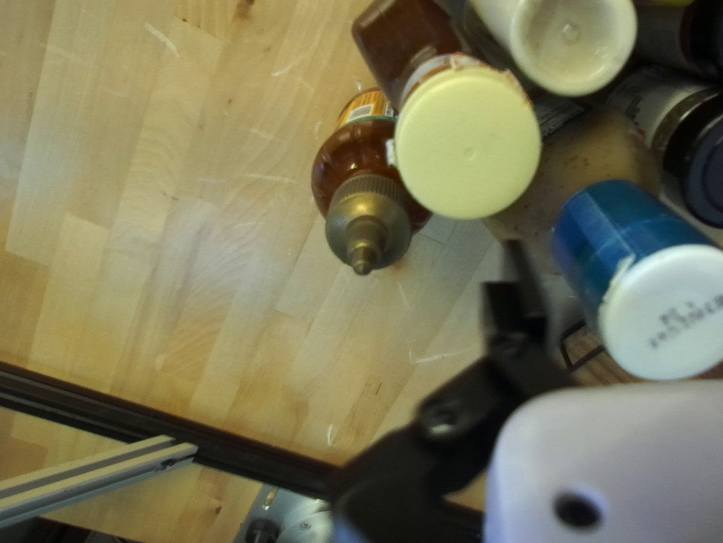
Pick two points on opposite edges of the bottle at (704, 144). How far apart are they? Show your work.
Real span ≈ 5.2 cm
Endpoints: (687, 208), (721, 86)
Apparent span = √((721 − 687)² + (208 − 86)²) = 127 px
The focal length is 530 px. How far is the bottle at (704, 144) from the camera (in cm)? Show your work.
Depth = focal length × real span ÷ apparent span = 530 × 5.2 ÷ 127 = 21.7 cm
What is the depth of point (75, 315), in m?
0.37
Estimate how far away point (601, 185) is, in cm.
18.0
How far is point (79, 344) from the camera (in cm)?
37.6
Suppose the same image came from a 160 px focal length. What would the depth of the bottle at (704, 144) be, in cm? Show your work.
Depth = focal length × real span ÷ apparent span = 160 × 5.2 ÷ 127 = 6.6 cm
